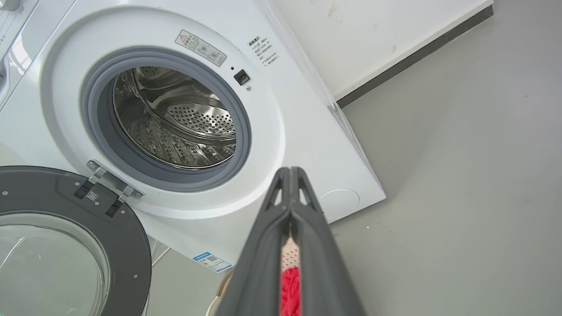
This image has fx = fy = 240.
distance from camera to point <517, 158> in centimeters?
52.3 cm

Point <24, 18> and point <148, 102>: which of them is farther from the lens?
point <148, 102>

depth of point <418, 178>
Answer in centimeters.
65.2 cm

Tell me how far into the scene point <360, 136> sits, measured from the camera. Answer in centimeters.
91.5 cm

